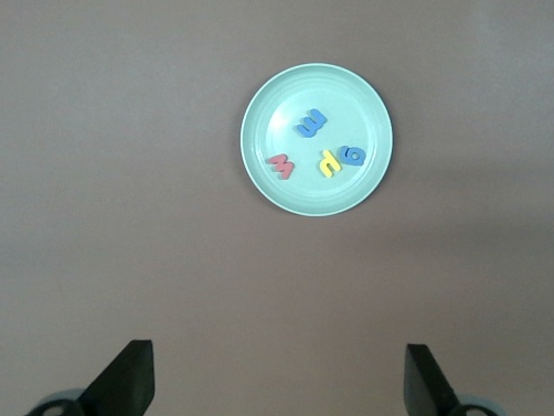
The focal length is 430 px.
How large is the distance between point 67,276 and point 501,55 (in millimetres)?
685

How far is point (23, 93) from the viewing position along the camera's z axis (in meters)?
0.606

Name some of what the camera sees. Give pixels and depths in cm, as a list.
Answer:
- green plate (270, 189): 58.6 cm

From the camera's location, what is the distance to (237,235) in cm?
61.8

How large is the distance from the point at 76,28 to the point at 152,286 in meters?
0.370

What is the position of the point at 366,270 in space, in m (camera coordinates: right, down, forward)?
(0.131, 0.091, 0.612)

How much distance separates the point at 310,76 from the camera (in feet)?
1.829

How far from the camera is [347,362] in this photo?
640 millimetres

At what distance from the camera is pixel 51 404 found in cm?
11.0

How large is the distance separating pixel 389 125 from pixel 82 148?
16.64 inches

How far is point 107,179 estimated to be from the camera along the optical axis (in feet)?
2.031

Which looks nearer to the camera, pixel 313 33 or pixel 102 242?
pixel 313 33

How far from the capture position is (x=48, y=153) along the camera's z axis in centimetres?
61.9

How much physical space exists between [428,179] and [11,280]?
0.626 m

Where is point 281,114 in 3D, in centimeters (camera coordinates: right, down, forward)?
(0.8, -12.6, 57.6)

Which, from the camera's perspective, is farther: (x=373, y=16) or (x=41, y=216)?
(x=41, y=216)

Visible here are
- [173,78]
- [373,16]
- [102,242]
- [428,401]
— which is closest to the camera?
[428,401]

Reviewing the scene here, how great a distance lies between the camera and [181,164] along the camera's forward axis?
60.7 centimetres
